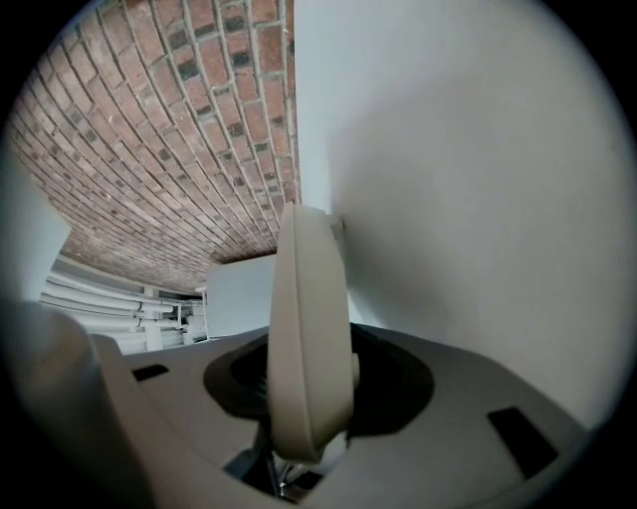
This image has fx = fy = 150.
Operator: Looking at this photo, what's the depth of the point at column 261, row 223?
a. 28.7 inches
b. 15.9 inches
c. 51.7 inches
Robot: a
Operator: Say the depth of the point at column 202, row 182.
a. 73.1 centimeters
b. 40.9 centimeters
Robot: b
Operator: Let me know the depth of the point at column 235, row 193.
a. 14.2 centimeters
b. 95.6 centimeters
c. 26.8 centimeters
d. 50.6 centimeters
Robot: d
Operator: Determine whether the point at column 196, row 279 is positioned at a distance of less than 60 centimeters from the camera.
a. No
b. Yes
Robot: a
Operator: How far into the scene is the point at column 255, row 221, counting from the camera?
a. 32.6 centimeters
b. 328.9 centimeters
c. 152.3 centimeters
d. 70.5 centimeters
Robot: d
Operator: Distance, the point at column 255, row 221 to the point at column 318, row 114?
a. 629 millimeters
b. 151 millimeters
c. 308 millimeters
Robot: a
